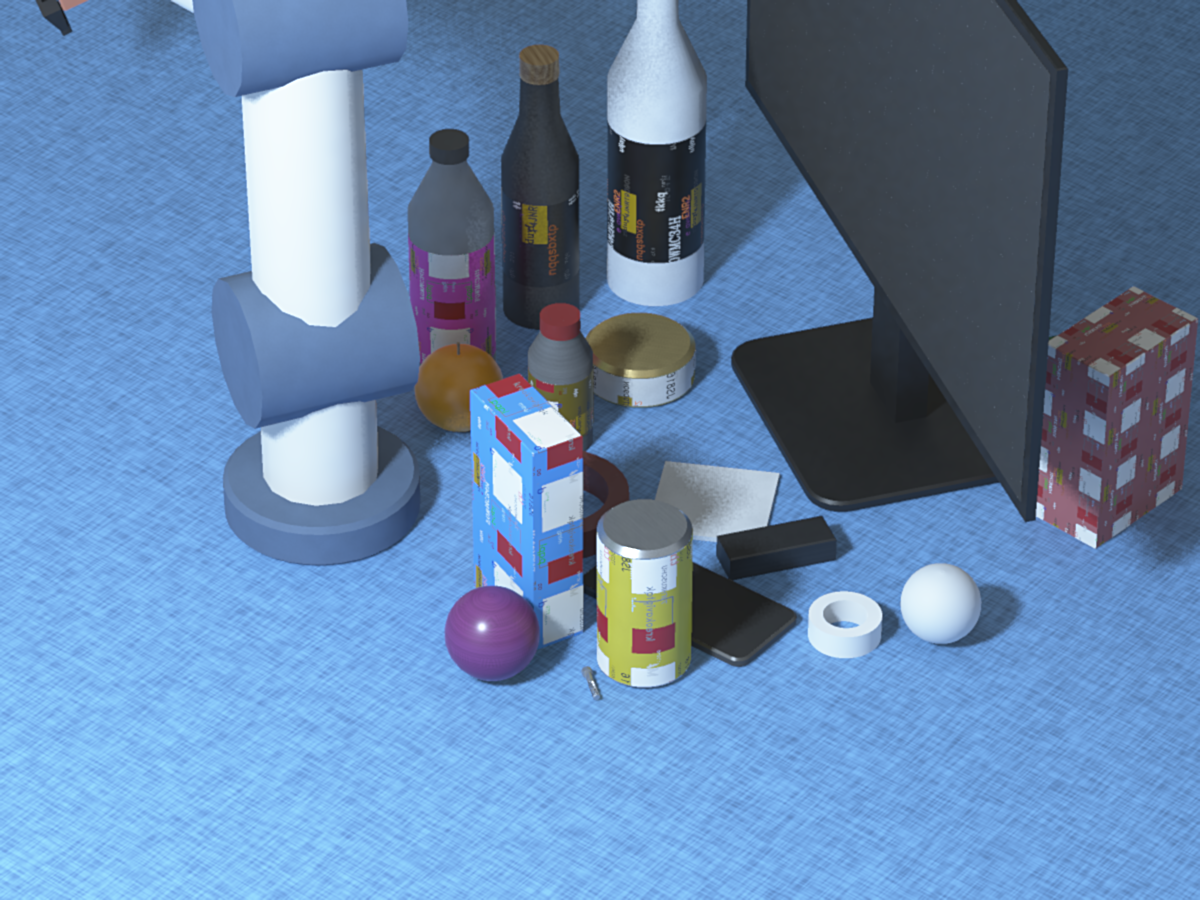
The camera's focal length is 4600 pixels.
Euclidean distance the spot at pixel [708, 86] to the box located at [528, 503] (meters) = 0.77
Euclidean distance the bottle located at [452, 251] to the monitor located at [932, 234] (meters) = 0.39
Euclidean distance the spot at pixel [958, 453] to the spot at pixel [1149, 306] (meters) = 0.20
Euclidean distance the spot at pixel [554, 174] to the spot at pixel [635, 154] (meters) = 0.07
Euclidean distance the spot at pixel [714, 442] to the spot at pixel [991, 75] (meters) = 0.48
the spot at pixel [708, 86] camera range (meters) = 3.85
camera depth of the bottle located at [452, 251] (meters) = 3.43
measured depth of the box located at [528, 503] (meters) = 3.17
